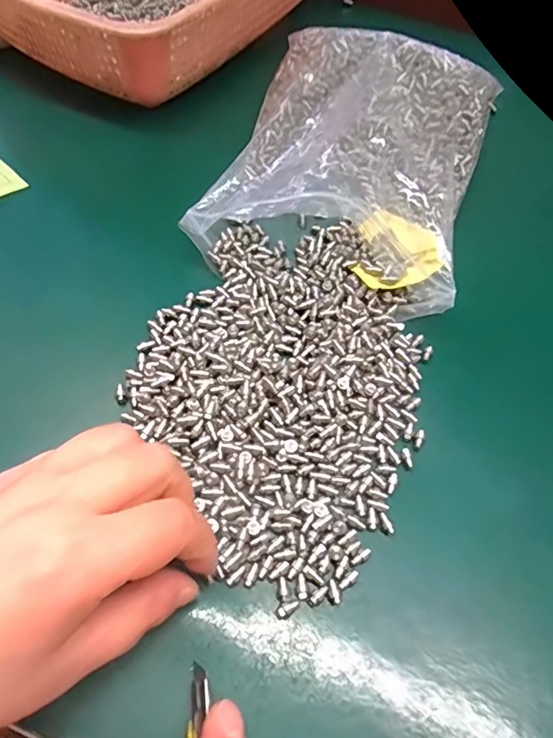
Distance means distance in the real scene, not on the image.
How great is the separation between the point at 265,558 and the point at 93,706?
8.4 centimetres

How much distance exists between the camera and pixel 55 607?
156 millimetres

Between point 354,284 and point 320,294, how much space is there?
0.021 meters

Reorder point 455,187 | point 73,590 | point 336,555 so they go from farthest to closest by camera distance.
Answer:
point 455,187
point 336,555
point 73,590

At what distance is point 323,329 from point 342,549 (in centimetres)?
11.8

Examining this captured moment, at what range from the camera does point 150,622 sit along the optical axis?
0.196 m

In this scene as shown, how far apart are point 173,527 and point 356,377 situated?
0.131m

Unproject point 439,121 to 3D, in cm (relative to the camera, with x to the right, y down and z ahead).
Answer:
(11.3, -17.3, 36.6)

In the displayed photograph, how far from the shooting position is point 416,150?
0.366 meters

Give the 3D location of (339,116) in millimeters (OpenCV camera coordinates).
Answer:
(46, -183, 382)

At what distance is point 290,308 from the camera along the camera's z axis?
0.988ft

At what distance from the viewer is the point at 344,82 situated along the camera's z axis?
1.262ft

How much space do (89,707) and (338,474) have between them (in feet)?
0.451

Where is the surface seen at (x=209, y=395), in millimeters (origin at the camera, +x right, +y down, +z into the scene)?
(-34, 13, 264)

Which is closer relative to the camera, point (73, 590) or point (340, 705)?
point (73, 590)

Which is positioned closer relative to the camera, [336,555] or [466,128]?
[336,555]

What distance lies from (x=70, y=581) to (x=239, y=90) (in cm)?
41.5

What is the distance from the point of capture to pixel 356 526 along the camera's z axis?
0.782 feet

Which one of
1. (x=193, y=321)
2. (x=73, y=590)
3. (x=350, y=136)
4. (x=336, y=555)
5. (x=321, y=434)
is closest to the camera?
(x=73, y=590)

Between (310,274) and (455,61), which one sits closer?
(310,274)

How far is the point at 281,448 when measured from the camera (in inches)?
9.90

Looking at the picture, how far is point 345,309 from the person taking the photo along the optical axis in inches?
11.70

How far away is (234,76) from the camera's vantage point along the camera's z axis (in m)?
0.437
